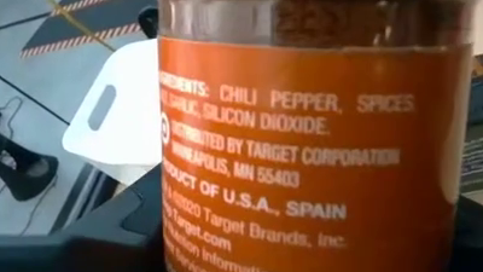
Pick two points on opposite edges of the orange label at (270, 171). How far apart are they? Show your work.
True span: about 4.2 cm
Opposite edges: (163, 171), (459, 171)
Apparent span = 459 - 163 = 296 px
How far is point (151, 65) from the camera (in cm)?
43.0
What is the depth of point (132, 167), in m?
0.349
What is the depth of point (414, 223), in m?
0.049
